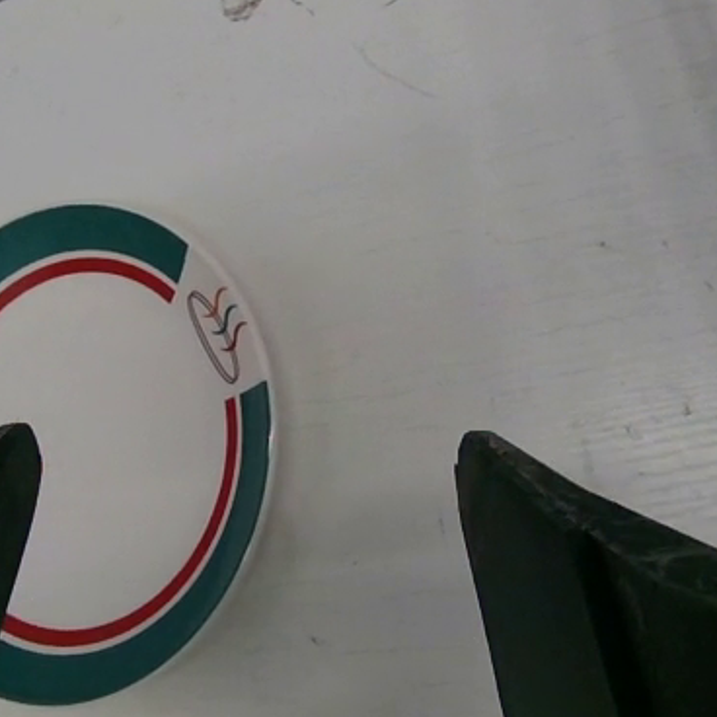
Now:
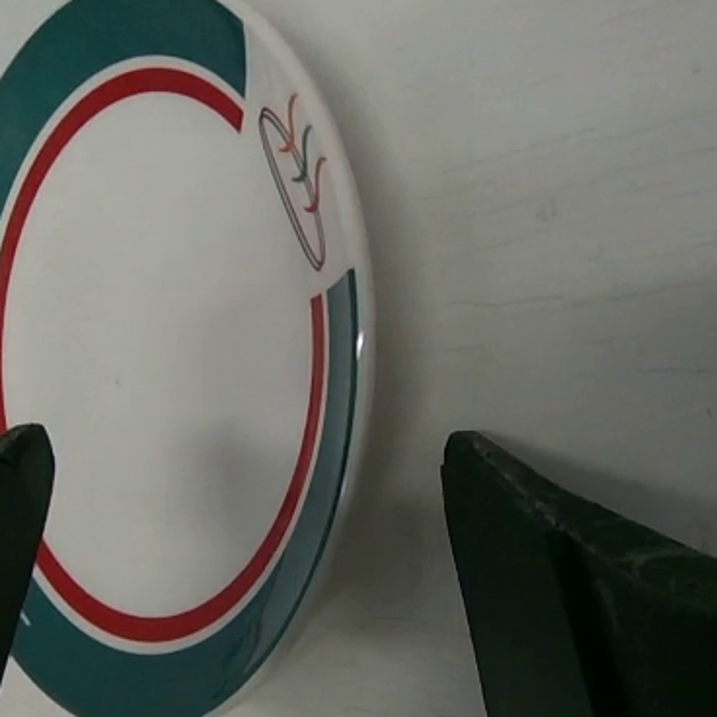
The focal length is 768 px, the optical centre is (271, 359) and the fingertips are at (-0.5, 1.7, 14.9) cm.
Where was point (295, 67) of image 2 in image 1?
[220, 270]
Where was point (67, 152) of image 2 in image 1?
[11, 307]
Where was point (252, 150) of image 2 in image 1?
[179, 314]
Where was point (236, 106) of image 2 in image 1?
[169, 287]
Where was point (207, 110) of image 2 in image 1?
[141, 286]
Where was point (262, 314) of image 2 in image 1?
[182, 413]
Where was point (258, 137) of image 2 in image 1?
[185, 306]
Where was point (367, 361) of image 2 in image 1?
[276, 435]
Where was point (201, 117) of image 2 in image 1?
[135, 291]
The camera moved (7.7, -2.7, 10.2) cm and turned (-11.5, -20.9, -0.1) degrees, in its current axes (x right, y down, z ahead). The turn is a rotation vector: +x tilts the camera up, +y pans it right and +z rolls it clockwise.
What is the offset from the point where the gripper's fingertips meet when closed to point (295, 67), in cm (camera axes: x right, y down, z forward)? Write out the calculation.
In image 1: (220, 270)
Lens distortion: small
Corrected for the turn = (220, 270) rotated by (11.5, 20.9, 0.1) degrees = (513, 98)
Shift in x = 513 - 295 = 218 px
Pixels from centre = 513 - 271 = 242 px
Depth = (focal length · move right - pixels from centre · move ahead) / shift = (768 · 7.7 - 242 · 10.2) / 218 = (5913.6 - 2468.4) / 218 = 3445.2 / 218 = 15.8 cm
Right of the camera = (x - centre x) · depth / focal length = (295 - 271) · 15.8 / 768 = 0.5 cm
Down from the camera = (y - centre y) · depth / focal length = (67 - 359) · 15.8 / 768 = -6.0 cm
Offset = (right, down, depth) - fingertips = (0.5, -6.0, 15.8) - (-0.5, 1.7, 14.9) = (1.0, -7.7, 0.9) cm
Between the fingers? no
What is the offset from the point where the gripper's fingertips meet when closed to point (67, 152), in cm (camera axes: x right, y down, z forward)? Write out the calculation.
In image 1: (11, 307)
Lens distortion: small
Corrected for the turn = (11, 307) rotated by (11.5, 20.9, 0.1) degrees = (298, 153)
Shift in x = 298 - 67 = 231 px
Pixels from centre = 298 - 271 = 27 px
Depth = (focal length · move right - pixels from centre · move ahead) / shift = (768 · 7.7 - 27 · 10.2) / 231 = (5913.6 - 275.4) / 231 = 5638.2 / 231 = 24.4 cm
Right of the camera = (x - centre x) · depth / focal length = (67 - 271) · 24.4 / 768 = -6.5 cm
Down from the camera = (y - centre y) · depth / focal length = (152 - 359) · 24.4 / 768 = -6.6 cm
Offset = (right, down, depth) - fingertips = (-6.5, -6.6, 24.4) - (-0.5, 1.7, 14.9) = (-6.0, -8.3, 9.5) cm
Between the fingers? no
